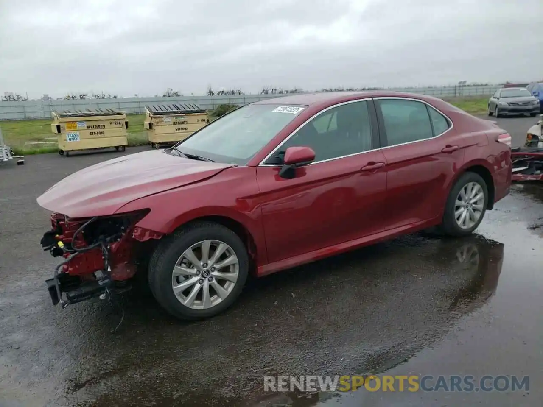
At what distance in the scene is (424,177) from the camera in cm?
468

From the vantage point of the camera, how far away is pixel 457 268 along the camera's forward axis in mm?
4523

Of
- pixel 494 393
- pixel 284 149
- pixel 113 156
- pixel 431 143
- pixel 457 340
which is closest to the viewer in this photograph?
pixel 494 393

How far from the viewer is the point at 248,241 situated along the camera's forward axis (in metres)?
3.78

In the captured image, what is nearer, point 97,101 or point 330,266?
point 330,266

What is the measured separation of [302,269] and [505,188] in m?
2.76

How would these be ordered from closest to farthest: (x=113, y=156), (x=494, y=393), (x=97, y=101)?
(x=494, y=393), (x=113, y=156), (x=97, y=101)

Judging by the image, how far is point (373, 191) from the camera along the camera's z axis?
4309mm

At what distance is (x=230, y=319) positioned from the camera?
3658 mm

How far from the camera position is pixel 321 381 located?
9.37 ft

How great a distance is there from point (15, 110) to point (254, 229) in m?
31.7

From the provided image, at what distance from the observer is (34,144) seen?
1716cm

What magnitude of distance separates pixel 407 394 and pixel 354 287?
148 cm

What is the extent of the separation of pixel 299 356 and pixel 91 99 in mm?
32639

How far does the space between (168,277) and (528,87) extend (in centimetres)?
2564

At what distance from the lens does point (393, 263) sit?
4668mm

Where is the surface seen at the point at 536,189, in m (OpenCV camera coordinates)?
(4.41, -0.23, 7.64)

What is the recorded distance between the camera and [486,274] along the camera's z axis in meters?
4.37

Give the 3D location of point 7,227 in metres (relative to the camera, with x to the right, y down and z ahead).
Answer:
(-3.68, 0.33, 6.39)

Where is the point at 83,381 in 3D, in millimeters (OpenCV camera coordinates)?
(-1204, 1139, 2932)

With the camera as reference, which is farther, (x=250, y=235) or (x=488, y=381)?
(x=250, y=235)

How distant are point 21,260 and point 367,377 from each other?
4.04m
